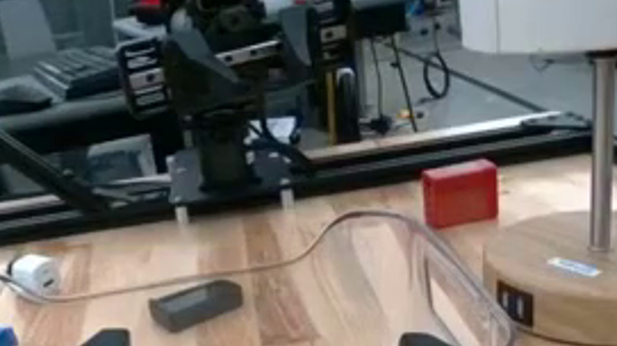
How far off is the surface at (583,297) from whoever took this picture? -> 17.5 inches
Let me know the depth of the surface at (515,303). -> 18.7 inches
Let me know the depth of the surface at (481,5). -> 17.3 inches
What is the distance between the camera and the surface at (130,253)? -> 26.5 inches
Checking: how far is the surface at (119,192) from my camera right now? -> 31.1 inches
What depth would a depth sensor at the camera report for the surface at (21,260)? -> 24.7 inches
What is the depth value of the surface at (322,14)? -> 23.1 inches
